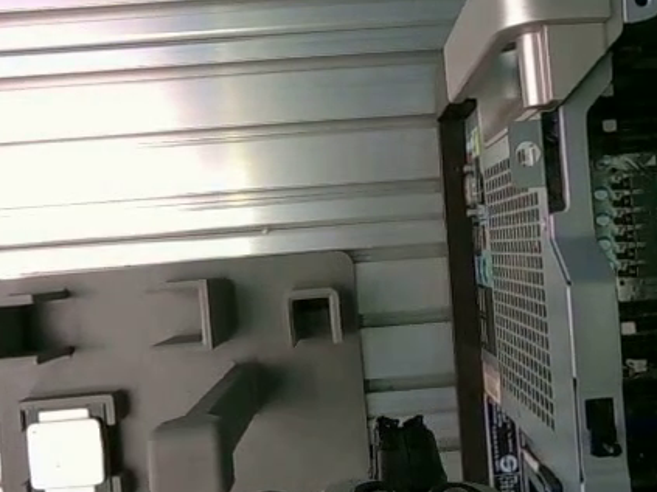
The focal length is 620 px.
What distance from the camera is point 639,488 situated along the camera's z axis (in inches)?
11.20

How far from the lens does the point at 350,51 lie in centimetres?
37.4

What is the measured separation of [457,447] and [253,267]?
0.164m

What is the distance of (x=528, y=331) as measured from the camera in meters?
0.253

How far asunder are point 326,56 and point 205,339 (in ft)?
0.596

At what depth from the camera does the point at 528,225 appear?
242mm

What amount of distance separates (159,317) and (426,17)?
24.2cm

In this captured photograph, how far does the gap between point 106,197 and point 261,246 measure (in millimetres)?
98

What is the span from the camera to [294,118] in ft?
1.232

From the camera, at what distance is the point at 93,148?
38.1 cm

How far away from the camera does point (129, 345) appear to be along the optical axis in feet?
1.227

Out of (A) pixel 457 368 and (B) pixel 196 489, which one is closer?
(B) pixel 196 489

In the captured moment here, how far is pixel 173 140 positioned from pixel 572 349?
0.268 metres

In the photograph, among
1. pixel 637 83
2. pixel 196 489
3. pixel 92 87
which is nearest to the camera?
pixel 196 489

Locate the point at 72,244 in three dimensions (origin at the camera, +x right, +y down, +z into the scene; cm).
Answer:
(-15.5, -0.1, 38.2)

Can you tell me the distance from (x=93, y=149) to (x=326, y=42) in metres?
0.156

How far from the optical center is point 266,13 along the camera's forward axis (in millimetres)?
376

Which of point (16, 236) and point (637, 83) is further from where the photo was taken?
point (16, 236)

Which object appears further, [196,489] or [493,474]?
[493,474]

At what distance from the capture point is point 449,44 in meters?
0.300

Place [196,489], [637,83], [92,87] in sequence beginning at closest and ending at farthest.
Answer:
[196,489] → [637,83] → [92,87]

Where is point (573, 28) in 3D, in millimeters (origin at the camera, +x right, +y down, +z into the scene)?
(84, -75, 204)

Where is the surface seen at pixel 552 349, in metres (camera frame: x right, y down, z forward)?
(0.083, 0.039, 0.223)
